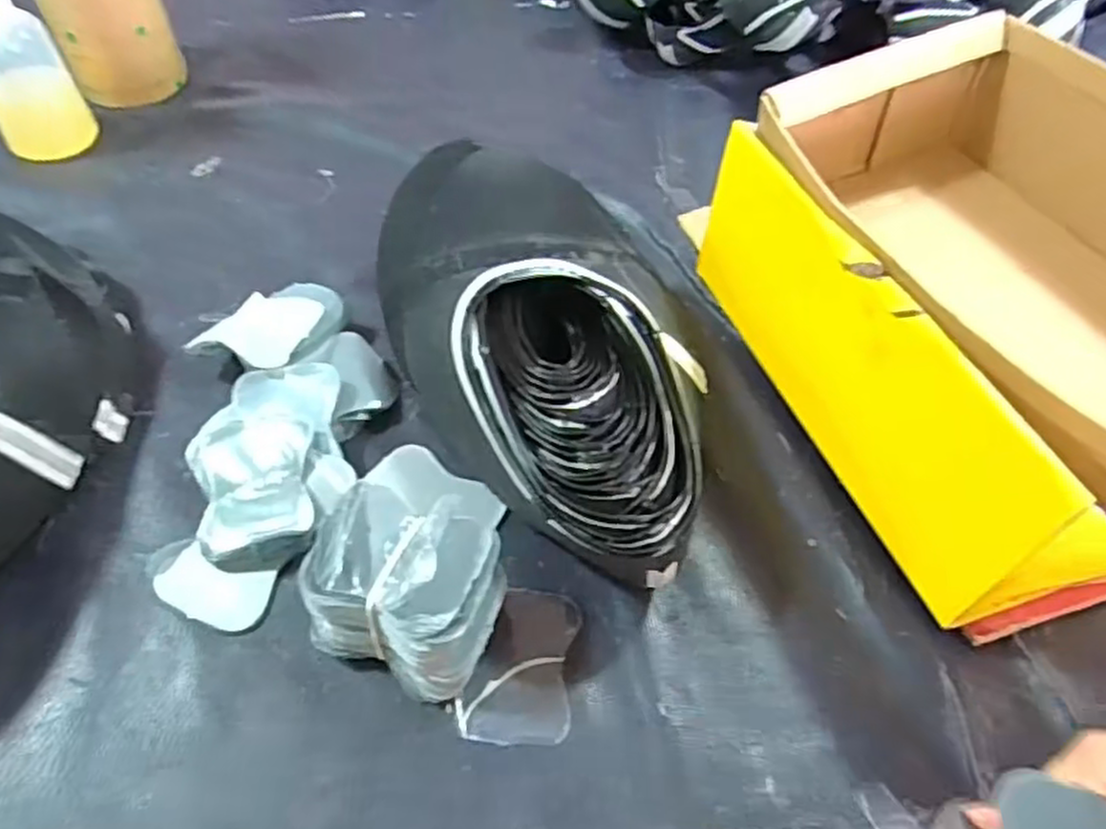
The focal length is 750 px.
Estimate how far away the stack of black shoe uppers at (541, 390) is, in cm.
43.3
